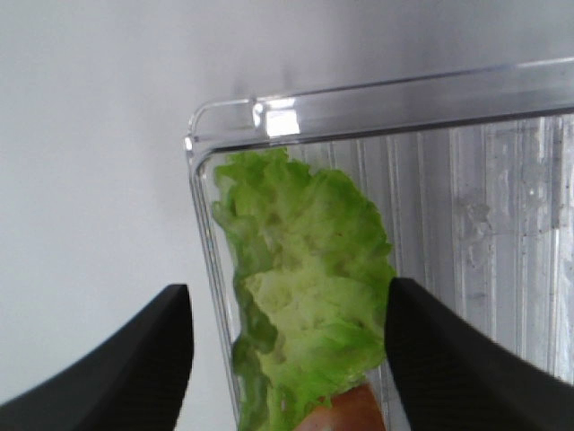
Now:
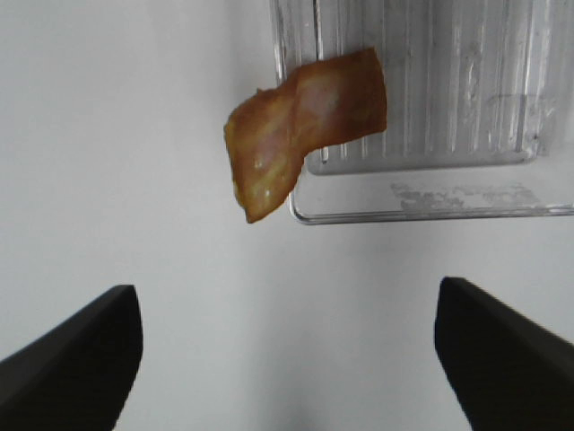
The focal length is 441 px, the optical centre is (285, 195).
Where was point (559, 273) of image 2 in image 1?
out of view
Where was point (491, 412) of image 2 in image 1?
on the gripper
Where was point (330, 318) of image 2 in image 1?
out of view
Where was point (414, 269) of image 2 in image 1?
out of view
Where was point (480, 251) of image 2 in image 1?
out of view
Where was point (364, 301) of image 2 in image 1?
out of view
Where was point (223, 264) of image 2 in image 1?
out of view
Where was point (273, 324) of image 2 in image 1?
out of view
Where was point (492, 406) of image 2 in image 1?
on the gripper
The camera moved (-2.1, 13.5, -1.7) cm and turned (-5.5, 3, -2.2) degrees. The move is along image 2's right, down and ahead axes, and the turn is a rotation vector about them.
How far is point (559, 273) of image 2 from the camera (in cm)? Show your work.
Match in image 1: out of view, so can't triangulate
Estimated depth ≈ 25.3 cm
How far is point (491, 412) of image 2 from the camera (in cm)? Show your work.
Match in image 1: it moves with the camera, so can't triangulate
Estimated depth ≈ 9.4 cm
